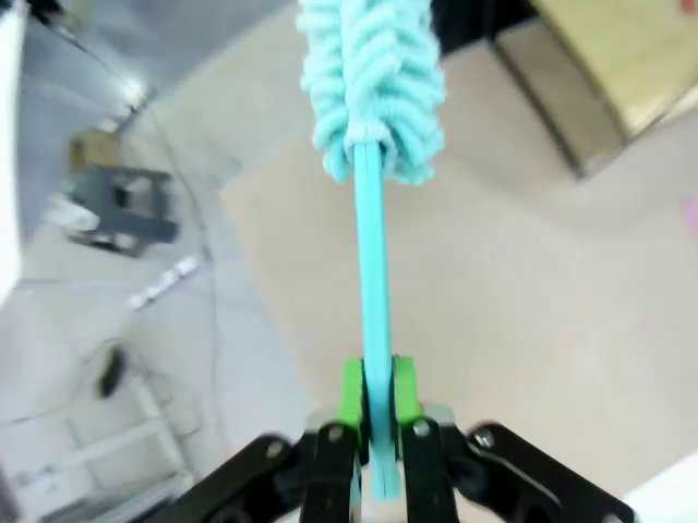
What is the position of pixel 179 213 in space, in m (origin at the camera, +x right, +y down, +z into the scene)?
(-0.762, -0.244, 1.605)

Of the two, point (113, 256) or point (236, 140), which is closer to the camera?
point (236, 140)

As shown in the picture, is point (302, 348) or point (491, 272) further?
point (302, 348)

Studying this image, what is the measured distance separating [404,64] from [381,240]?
0.214ft

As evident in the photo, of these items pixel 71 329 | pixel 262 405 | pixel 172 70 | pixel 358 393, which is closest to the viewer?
pixel 358 393

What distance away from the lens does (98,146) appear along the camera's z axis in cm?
163.4

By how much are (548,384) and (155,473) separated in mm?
1955

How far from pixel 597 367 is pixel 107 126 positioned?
7.500 ft

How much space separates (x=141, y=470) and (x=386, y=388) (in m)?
2.152

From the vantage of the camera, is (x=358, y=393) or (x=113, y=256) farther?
(x=113, y=256)

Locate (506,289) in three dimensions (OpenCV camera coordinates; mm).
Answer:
(162, 22, 402)

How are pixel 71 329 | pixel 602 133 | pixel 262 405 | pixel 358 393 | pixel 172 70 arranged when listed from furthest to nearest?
pixel 71 329 > pixel 172 70 > pixel 262 405 > pixel 602 133 > pixel 358 393

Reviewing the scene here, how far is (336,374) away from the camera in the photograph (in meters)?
0.454

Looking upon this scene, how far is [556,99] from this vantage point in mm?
386

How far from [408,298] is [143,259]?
5.296ft

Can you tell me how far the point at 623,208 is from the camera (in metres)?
0.364

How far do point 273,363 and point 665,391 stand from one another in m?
1.313

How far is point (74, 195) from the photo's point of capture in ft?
4.263

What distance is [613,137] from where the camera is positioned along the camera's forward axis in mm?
367

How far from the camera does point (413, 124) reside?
135 mm

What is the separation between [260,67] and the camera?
149.4 cm

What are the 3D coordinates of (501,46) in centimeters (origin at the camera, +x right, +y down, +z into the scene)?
(17.7, -26.9, 40.5)

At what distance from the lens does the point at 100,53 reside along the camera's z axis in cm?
186.0
